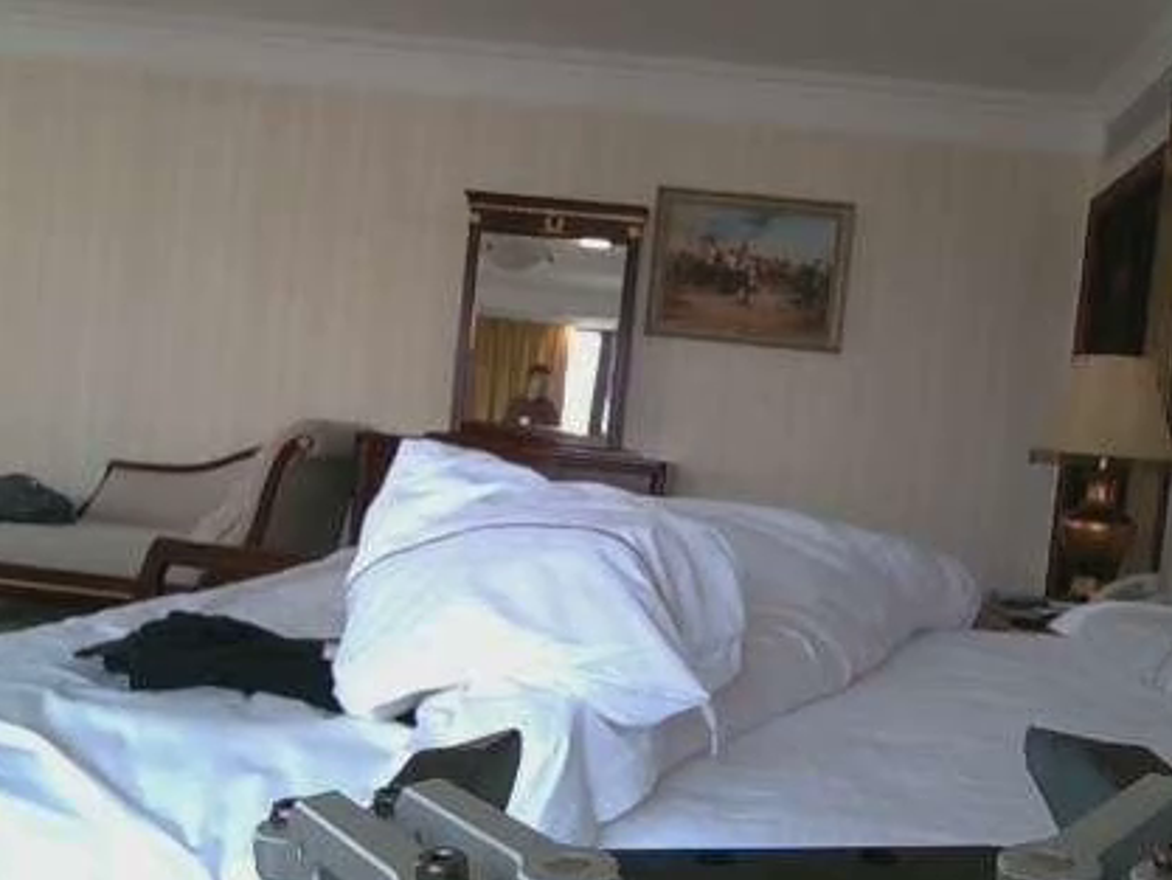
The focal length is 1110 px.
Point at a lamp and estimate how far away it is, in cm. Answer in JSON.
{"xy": [1114, 420], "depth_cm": 304.1}
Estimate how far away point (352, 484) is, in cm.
418.6
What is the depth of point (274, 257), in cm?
449.0
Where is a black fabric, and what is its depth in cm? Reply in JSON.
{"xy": [26, 499], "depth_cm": 410.5}
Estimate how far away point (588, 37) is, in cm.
420.7
